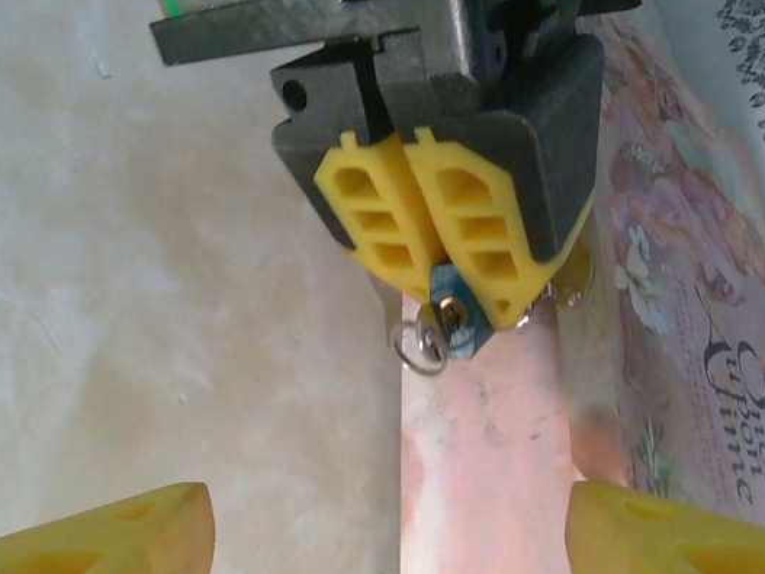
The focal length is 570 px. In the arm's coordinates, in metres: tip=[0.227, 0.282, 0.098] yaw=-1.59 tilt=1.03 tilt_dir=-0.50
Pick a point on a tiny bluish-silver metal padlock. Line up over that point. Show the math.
Tiny bluish-silver metal padlock: at (449, 323)
Where the gripper would land: (193, 523)
Error right in the picture ≈ 0.028 m
Error up in the picture ≈ 0.044 m
Picture right, in the arm's axes = (cos(yaw), sin(yaw)) = (cos(-1.59), sin(-1.59)) = (-0.019, -1.000)
Picture up, in the arm's axes = (-sin(yaw), cos(yaw)) = (1.000, -0.019)
Move = error right × picture right + error up × picture up = 0.028 × (-0.019, -1.000) + 0.044 × (1.000, -0.019) = (0.043, -0.029) m
New position = tip + move = (0.227, 0.282) + (0.043, -0.029) = (0.270, 0.253) m
Distance to move = √(0.043² + (-0.029)²) = 0.052 m
Already lined up (within 0.02 m)? 0.052 ≥ 0.02, so no
